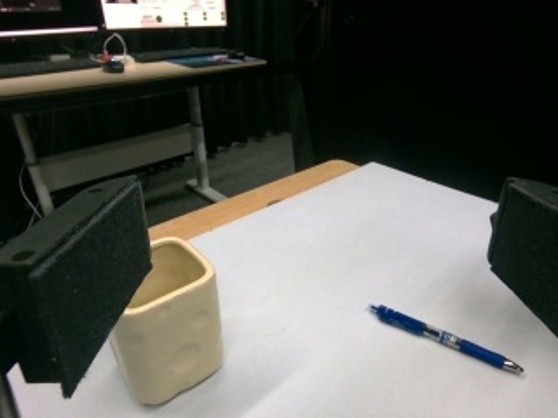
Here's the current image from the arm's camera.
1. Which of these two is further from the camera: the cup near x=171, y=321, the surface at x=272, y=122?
the surface at x=272, y=122
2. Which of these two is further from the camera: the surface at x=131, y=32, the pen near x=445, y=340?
the surface at x=131, y=32
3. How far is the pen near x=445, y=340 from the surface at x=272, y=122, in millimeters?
2601 mm
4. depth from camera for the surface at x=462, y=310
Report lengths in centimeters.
40.3 cm
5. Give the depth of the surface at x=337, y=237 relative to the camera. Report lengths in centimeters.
53.9 cm
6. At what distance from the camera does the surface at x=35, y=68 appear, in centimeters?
127.3 cm
